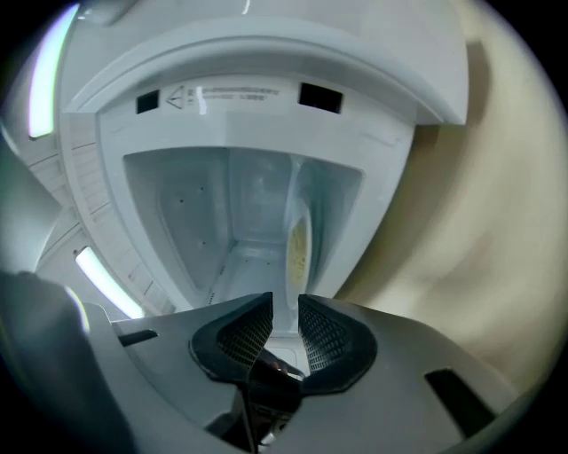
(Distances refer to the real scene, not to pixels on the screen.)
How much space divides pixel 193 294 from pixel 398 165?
29.0 centimetres

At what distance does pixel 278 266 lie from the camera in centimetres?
36.2

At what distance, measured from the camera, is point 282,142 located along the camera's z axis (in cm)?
6.2

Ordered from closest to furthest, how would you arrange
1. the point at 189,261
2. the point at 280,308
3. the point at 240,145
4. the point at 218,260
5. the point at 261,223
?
the point at 240,145 < the point at 189,261 < the point at 280,308 < the point at 218,260 < the point at 261,223

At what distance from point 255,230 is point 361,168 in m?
0.377

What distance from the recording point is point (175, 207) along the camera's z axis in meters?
0.146

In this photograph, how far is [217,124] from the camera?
5.5cm

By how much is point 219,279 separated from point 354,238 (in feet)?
1.028

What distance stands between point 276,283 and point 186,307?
0.662 ft

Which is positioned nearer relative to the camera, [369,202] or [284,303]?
[369,202]

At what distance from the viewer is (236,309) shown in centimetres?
7.2

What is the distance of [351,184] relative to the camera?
0.274 feet

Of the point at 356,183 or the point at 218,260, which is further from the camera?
the point at 218,260

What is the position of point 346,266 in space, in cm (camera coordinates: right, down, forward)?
(5.3, 3.4, 10.7)

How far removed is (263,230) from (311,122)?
1.234ft

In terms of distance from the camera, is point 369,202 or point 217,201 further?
point 217,201

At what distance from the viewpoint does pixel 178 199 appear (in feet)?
0.503

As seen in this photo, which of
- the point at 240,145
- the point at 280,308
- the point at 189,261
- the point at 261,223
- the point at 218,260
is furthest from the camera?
the point at 261,223

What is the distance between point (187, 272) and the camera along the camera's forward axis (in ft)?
0.571

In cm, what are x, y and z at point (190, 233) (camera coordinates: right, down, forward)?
(-15.2, 1.1, 19.0)

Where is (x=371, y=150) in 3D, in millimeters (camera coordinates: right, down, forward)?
(48, -43, 61)

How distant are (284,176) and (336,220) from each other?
0.856 ft

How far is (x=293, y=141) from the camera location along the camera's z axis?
0.061 m
